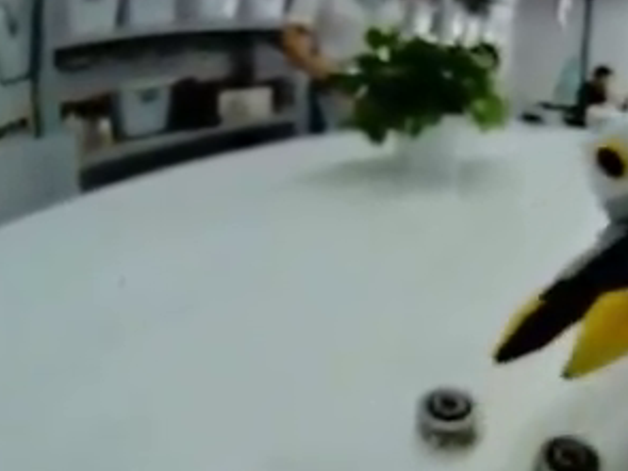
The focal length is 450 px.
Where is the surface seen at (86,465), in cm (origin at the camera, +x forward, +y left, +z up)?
(26.8, 17.7, -15.2)

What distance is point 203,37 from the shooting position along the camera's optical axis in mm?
2479

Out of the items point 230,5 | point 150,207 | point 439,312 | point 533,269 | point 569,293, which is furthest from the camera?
point 230,5

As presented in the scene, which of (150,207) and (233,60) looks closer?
(150,207)

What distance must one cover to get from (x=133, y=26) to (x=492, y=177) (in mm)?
1790

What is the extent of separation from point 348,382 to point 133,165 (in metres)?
2.452

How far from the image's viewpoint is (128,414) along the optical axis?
317 mm

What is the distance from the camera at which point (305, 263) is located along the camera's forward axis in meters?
0.542

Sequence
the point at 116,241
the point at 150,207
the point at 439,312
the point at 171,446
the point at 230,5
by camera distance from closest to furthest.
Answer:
the point at 171,446 < the point at 439,312 < the point at 116,241 < the point at 150,207 < the point at 230,5

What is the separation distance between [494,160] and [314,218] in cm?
55.7

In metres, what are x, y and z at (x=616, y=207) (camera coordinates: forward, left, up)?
(0.237, -0.186, 0.021)

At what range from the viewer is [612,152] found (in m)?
0.222

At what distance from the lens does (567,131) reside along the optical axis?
1556mm

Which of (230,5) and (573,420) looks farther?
(230,5)

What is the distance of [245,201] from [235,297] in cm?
35.4

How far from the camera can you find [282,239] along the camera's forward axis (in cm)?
62.0

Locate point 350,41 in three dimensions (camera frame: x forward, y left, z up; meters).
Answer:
(1.608, -0.098, 0.729)

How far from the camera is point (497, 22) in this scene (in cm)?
386.6

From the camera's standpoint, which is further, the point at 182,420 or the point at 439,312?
the point at 439,312

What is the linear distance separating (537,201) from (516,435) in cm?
55.5

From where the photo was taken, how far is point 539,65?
4.323 metres

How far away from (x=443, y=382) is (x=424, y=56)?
2.229 feet

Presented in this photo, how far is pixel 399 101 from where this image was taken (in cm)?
83.5
